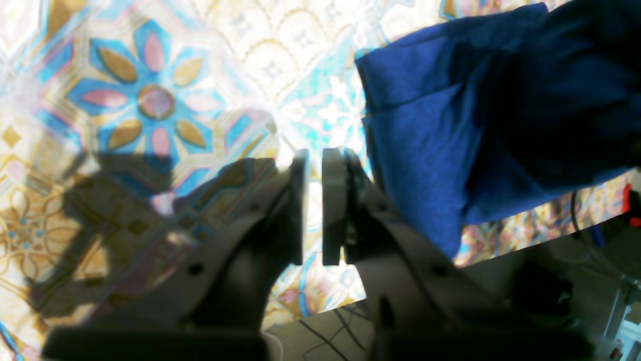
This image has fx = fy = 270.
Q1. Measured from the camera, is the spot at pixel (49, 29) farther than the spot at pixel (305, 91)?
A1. no

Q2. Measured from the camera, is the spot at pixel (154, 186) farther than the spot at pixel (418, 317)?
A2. yes

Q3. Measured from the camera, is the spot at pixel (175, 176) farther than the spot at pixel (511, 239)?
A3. no

